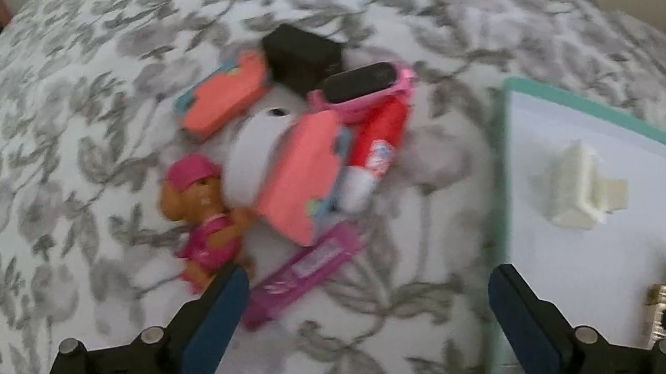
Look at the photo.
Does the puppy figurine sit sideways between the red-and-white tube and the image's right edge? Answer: No
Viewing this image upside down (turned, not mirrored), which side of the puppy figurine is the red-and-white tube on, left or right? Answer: Left
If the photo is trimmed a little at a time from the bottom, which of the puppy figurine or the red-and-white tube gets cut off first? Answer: The puppy figurine
